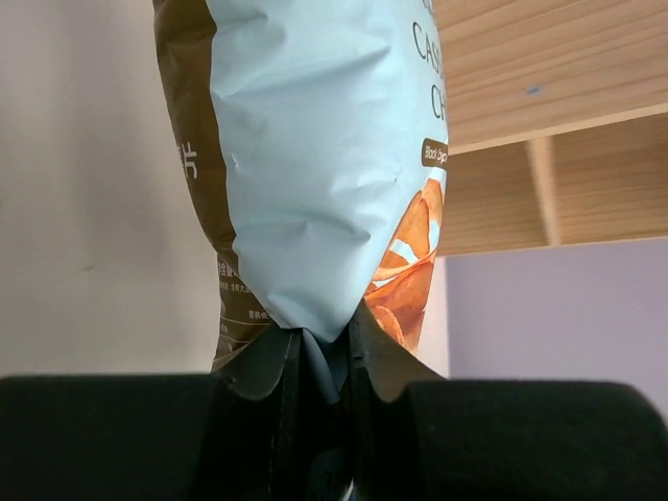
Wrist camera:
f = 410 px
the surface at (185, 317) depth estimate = 10.5 in
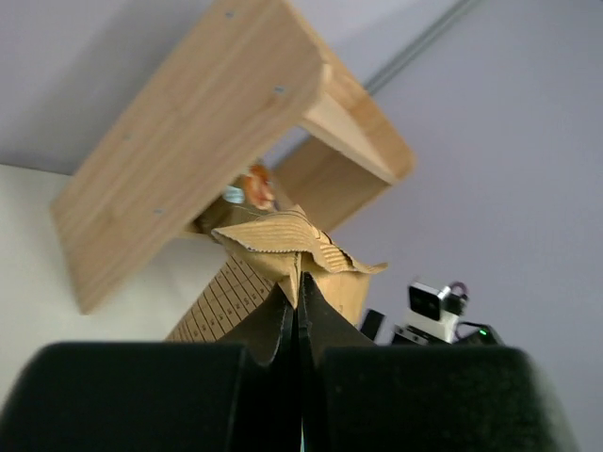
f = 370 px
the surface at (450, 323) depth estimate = 16.6 in
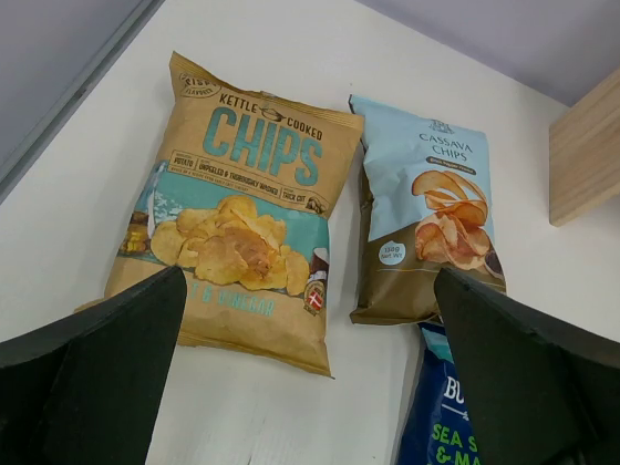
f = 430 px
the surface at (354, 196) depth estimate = 19.7 in
